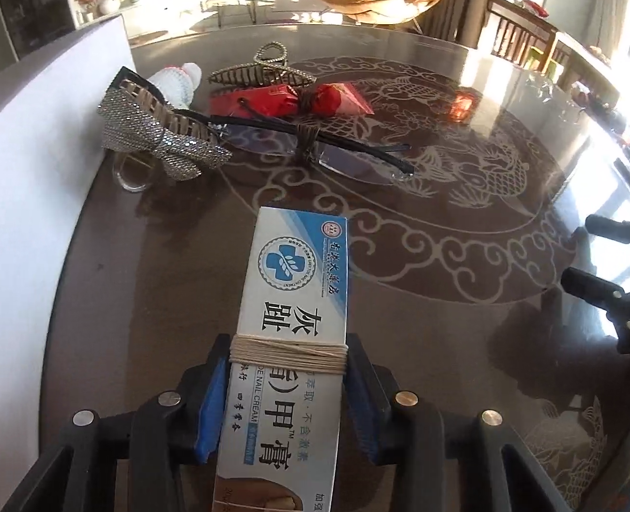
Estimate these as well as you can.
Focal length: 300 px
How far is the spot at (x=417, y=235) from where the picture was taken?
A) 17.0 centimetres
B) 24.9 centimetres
A

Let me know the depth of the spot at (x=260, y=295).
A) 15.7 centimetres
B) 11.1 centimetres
B

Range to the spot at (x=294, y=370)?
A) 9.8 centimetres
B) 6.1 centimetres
A

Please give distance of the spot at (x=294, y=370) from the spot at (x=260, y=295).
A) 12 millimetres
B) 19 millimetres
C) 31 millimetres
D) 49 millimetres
C

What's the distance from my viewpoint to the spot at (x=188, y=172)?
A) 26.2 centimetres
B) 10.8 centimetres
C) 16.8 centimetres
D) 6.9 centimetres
C

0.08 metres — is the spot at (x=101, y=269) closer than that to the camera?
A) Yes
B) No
B

